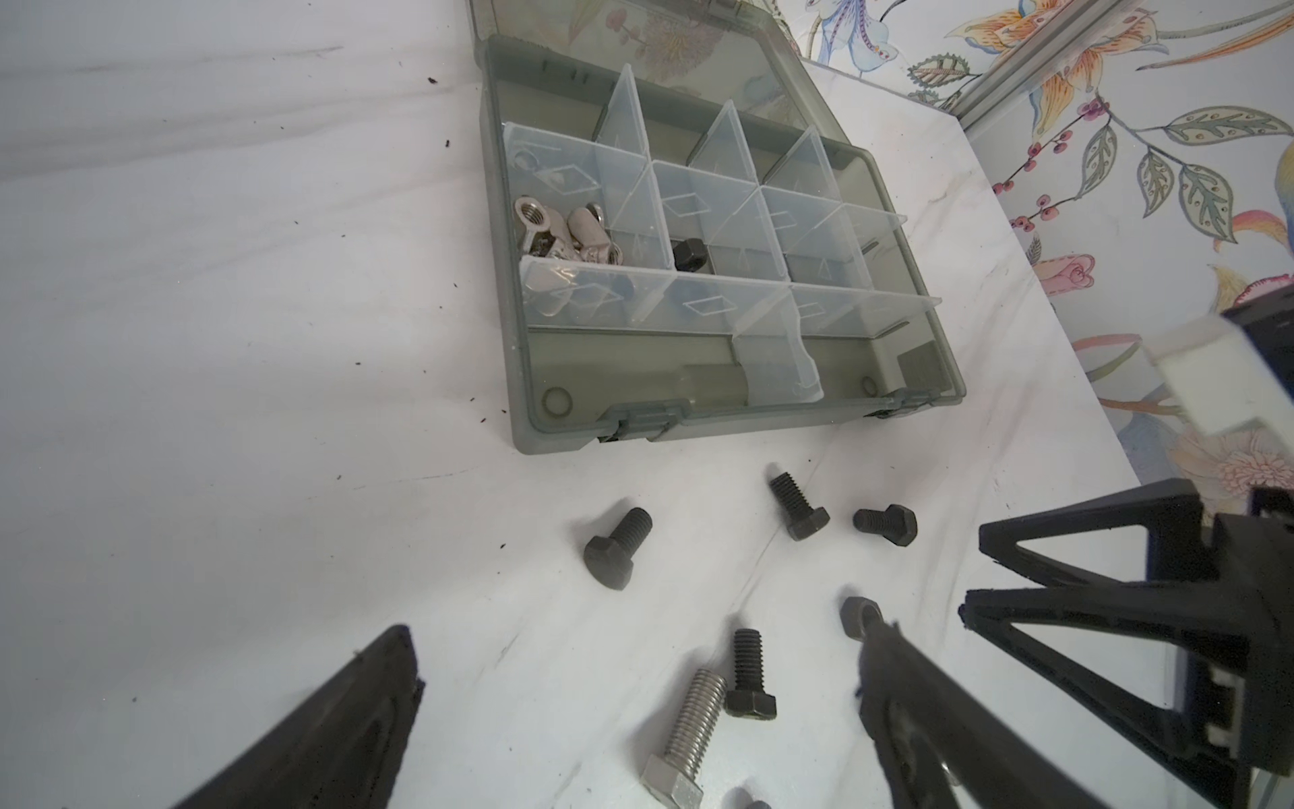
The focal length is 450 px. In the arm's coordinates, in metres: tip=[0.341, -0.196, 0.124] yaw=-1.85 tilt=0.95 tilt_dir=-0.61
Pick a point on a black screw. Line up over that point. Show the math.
Black screw: at (608, 551)
Where the gripper would land: (520, 630)
Gap right in the image ≈ 0.030 m
Gap up in the image ≈ 0.028 m
Image right, in the arm's axes = (cos(yaw), sin(yaw)) = (cos(-1.85), sin(-1.85)) = (-0.276, -0.961)
Image up, in the arm's axes = (-sin(yaw), cos(yaw)) = (0.961, -0.276)
Move = gap right · image right + gap up · image up = 0.030 · (-0.276, -0.961) + 0.028 · (0.961, -0.276) = (0.019, -0.037) m
Goal = tip + move = (0.341, -0.196) + (0.019, -0.037) = (0.360, -0.233) m
Length of the move = √(0.019² + (-0.037)²) = 0.042 m
Lined up before moving (within 0.02 m)? 0.042 ≥ 0.02, so no
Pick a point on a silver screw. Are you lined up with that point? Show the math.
Silver screw: at (671, 770)
Where the gripper would land: (520, 630)
Gap right in the image ≈ 0.059 m
Gap up in the image ≈ -0.047 m
Image right, in the arm's axes = (cos(yaw), sin(yaw)) = (cos(-1.85), sin(-1.85)) = (-0.276, -0.961)
Image up, in the arm's axes = (-sin(yaw), cos(yaw)) = (0.961, -0.276)
Move = gap right · image right + gap up · image up = 0.059 · (-0.276, -0.961) + (-0.047) · (0.961, -0.276) = (-0.061, -0.044) m
Goal = tip + move = (0.341, -0.196) + (-0.061, -0.044) = (0.280, -0.240) m
Length of the move = √((-0.061)² + (-0.044)²) = 0.075 m
Lined up (within 0.02 m)? 0.075 ≥ 0.02, so no
